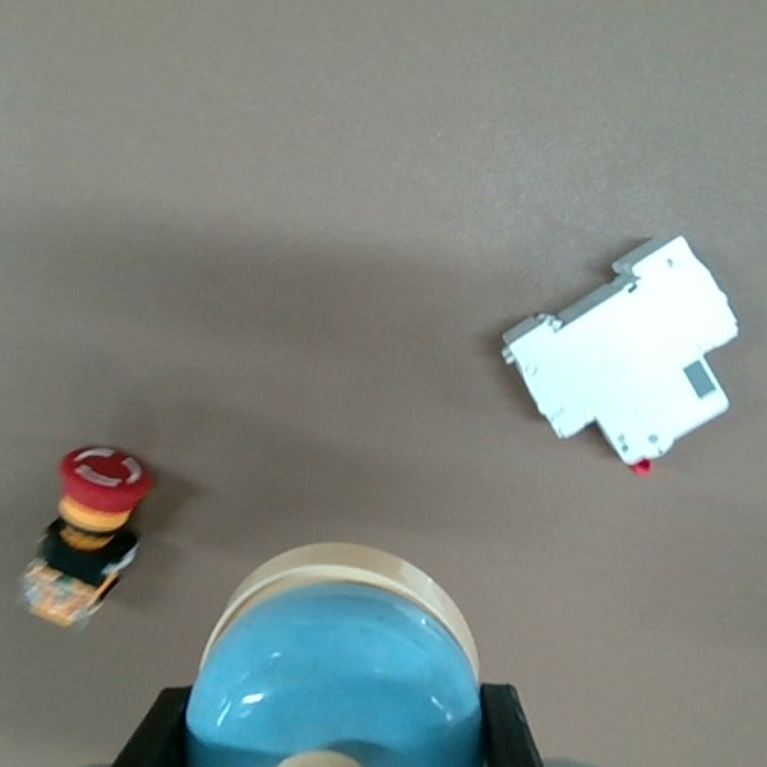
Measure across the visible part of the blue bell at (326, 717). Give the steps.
Actual size: about 5.5 cm
Edge pixels: (186, 723), (480, 712)
Size in the image = sqrt((480 - 186)^2 + (723 - 712)^2) = 294 px
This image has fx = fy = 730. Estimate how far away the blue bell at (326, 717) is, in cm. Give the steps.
Depth = focal length * actual size / size in the image = 730 * 5.5 / 294 = 13.7 cm
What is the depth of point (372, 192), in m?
0.294
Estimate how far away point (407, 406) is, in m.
0.318
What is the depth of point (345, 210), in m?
0.297
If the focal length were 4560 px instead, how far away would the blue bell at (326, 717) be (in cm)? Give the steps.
Depth = focal length * actual size / size in the image = 4560 * 5.5 / 294 = 85.3 cm
